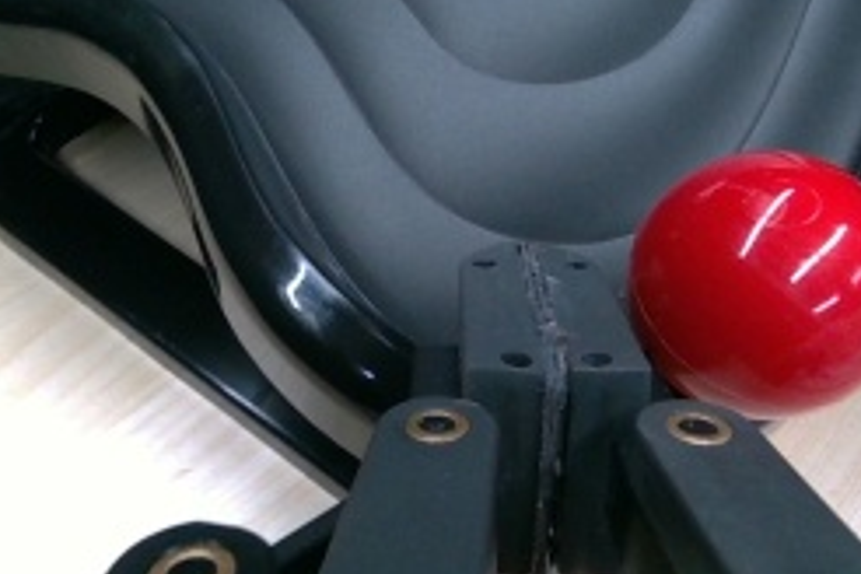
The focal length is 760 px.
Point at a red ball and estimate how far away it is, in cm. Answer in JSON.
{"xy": [771, 267], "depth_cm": 9.7}
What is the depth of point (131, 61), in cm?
12.4
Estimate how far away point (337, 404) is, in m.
0.106
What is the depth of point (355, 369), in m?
0.102
